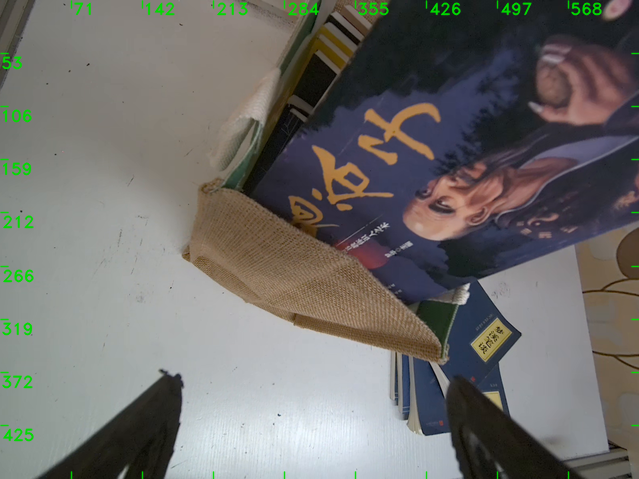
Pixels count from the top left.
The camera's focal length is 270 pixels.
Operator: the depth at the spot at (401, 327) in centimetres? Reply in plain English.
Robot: The spot at (401, 327) sits 16.9cm from the camera.
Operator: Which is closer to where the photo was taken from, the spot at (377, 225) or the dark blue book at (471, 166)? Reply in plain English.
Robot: Depth-wise, of the spot at (377, 225) and the dark blue book at (471, 166), the nearer is the dark blue book at (471, 166).
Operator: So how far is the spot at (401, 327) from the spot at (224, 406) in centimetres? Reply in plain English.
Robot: The distance separating the spot at (401, 327) and the spot at (224, 406) is roughly 26.8cm.
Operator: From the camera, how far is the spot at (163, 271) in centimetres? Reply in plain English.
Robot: Along the camera's viewing axis, the spot at (163, 271) is 32.7cm out.
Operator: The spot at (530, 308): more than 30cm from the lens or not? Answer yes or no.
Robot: Yes.
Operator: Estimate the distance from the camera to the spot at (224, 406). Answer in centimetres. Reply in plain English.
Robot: In this image, the depth of the spot at (224, 406) is roughly 32.4cm.
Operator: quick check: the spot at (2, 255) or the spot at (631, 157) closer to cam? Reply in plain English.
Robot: Between the spot at (631, 157) and the spot at (2, 255), the nearer to the camera turns out to be the spot at (631, 157).
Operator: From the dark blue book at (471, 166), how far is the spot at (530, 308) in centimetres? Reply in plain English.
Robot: The distance of the dark blue book at (471, 166) from the spot at (530, 308) is about 59.8cm.
